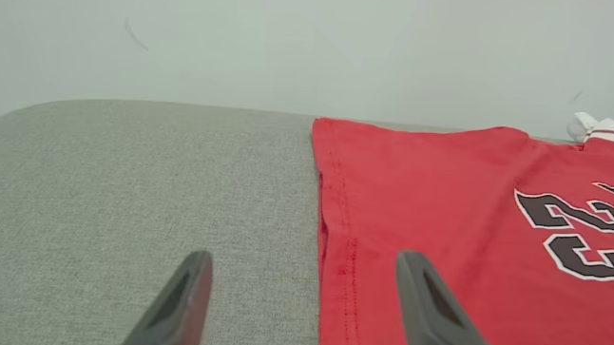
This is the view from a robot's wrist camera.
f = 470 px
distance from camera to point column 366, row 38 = 0.583 m
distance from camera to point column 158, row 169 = 0.322 m
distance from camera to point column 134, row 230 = 0.262 m
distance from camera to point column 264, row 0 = 0.564 m
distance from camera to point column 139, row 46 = 0.590 m
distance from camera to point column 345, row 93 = 0.613 m
